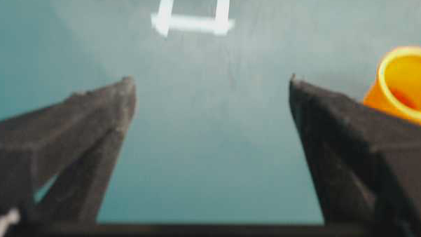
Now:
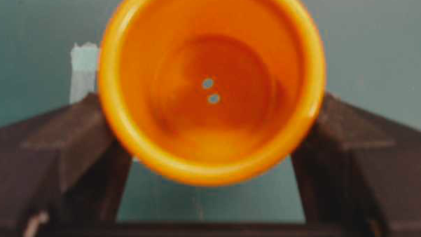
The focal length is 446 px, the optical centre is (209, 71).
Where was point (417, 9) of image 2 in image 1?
out of view
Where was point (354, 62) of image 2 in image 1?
out of view
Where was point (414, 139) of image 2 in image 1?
on the gripper
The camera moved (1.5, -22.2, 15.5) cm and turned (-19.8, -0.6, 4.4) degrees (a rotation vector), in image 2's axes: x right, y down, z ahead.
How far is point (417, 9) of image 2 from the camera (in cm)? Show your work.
Same point in image 1: out of view, so can't triangulate
Depth ≈ 23.9 cm
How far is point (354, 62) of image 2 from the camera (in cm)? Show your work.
Same point in image 1: out of view, so can't triangulate
Depth ≈ 23.3 cm
